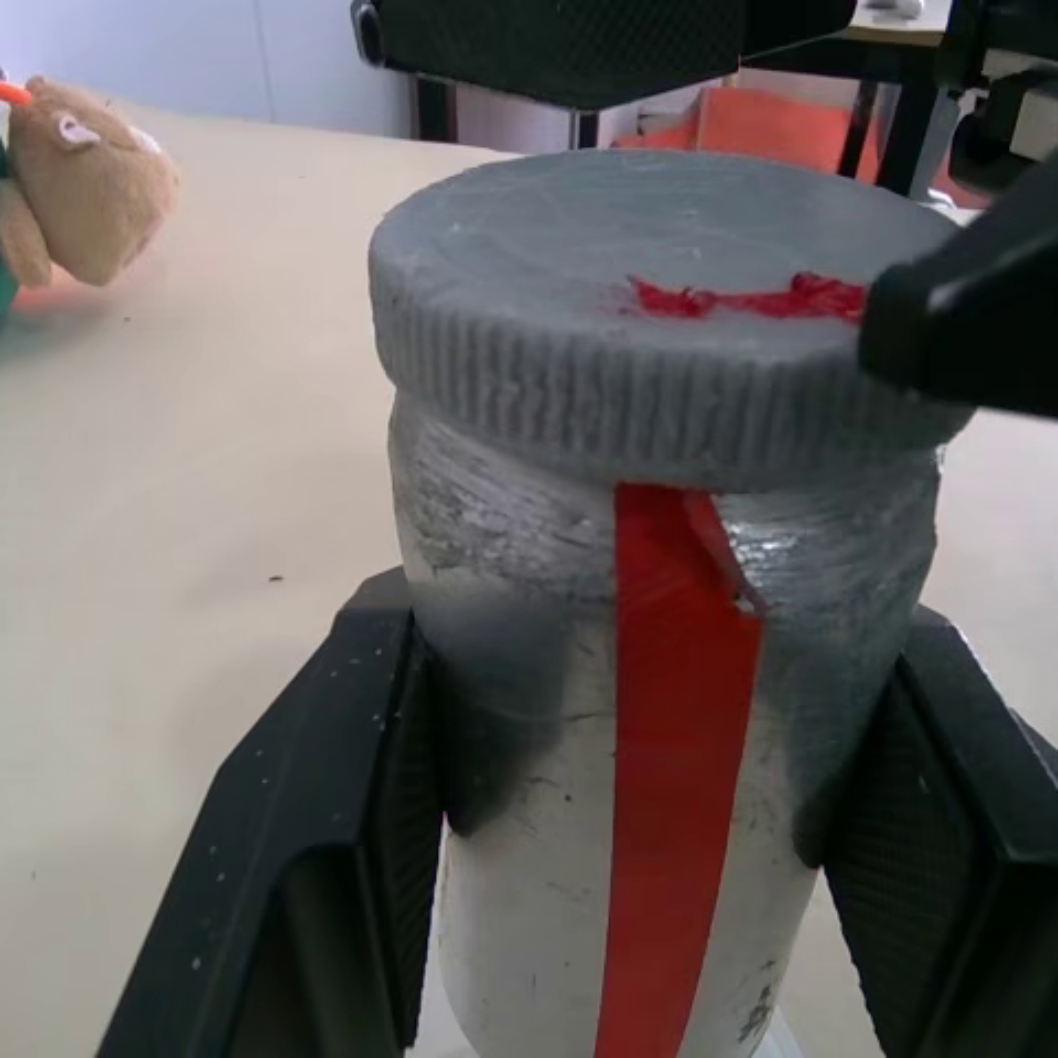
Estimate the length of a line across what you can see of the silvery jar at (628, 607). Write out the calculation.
Physical size ≈ 3.9 cm
Edges: (423, 629), (925, 576)
Size in the image = √((925 - 423)² + (629 - 576)²) = 505 px
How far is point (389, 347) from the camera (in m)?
0.063
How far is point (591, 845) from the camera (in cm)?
7.0
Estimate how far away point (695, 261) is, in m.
0.064
